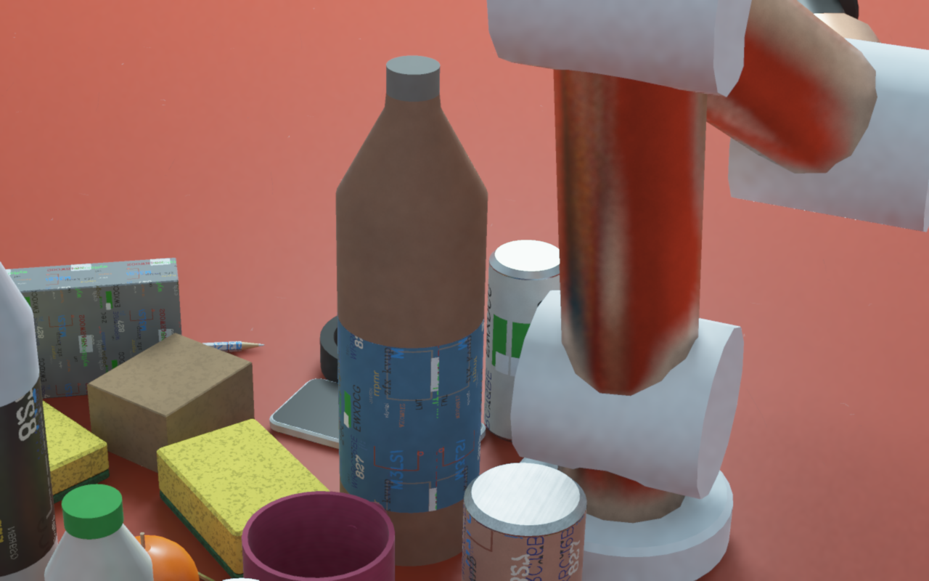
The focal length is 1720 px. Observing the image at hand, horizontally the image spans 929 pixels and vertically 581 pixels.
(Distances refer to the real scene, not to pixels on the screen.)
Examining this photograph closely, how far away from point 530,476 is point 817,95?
259mm

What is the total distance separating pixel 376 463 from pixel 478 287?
12.6 centimetres

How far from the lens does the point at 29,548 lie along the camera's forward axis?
0.985 meters

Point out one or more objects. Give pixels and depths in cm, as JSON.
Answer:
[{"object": "bottle", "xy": [411, 317], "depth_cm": 98.1}, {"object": "box", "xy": [169, 398], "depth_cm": 113.8}]

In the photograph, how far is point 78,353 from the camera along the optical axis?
1215mm

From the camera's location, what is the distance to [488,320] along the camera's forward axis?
1161 mm

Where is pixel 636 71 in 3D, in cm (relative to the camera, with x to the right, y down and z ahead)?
(8.5, -10.8, 85.1)

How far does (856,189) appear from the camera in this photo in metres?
0.994

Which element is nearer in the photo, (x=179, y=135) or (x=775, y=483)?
(x=775, y=483)

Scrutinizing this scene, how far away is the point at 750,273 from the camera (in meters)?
1.424

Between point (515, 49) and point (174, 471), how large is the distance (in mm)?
382

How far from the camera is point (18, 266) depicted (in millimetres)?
1407

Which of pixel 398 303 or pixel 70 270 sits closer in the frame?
pixel 398 303

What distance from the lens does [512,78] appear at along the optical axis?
1809 mm

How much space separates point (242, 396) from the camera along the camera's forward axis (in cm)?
118.4

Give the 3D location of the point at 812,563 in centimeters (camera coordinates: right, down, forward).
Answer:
(21.7, 17.0, 107.5)

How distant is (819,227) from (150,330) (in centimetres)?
61.0
